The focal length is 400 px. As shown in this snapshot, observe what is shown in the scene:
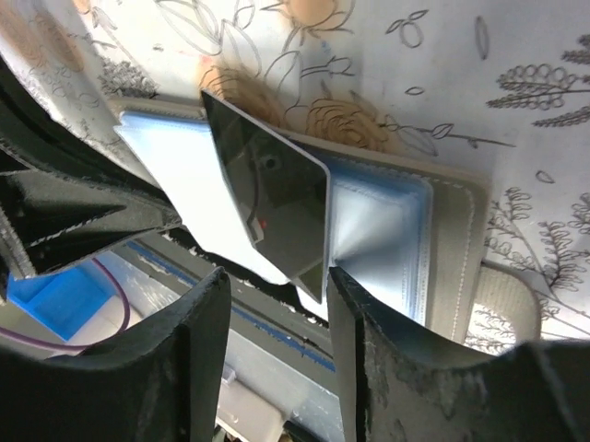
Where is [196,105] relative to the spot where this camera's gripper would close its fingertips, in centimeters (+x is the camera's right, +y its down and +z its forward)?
(-3.1, -6.4, 0.2)

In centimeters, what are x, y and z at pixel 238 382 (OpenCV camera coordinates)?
(-8.8, 25.0, 60.9)

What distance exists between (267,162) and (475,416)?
0.097 metres

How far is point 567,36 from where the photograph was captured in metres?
0.073

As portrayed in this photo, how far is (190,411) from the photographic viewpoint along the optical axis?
0.263ft

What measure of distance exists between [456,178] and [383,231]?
1.08 inches

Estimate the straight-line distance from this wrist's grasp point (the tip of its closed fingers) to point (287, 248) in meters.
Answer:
0.010

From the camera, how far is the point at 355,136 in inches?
4.65

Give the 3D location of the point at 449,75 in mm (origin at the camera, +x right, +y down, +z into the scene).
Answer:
(34, -32, 89)

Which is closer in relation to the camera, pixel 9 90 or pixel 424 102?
pixel 424 102

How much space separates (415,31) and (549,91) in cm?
3.0

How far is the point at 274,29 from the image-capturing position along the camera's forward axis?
10.7 cm

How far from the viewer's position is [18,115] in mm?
164

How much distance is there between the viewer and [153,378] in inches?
2.31

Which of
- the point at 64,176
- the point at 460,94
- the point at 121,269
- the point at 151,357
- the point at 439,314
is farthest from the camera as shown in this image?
the point at 121,269

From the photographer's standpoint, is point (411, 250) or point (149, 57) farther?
point (149, 57)

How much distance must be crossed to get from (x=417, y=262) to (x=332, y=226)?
29mm

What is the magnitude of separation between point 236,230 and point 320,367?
163 mm

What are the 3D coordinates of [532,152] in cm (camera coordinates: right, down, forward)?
(5.3, -1.5, 9.1)

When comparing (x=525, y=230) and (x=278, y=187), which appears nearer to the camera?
(x=525, y=230)

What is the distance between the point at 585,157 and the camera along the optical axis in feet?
0.281

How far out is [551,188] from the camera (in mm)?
95

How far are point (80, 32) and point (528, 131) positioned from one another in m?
0.168

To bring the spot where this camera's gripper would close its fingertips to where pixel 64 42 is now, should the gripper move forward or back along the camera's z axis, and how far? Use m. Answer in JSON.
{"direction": "forward", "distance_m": 0.026}

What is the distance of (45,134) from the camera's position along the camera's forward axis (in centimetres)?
17.3

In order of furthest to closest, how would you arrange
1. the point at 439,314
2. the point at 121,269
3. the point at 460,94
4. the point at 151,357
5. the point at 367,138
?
the point at 121,269 → the point at 439,314 → the point at 367,138 → the point at 460,94 → the point at 151,357

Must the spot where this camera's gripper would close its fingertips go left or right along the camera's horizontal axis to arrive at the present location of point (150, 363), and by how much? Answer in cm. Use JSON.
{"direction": "left", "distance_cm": 1.6}
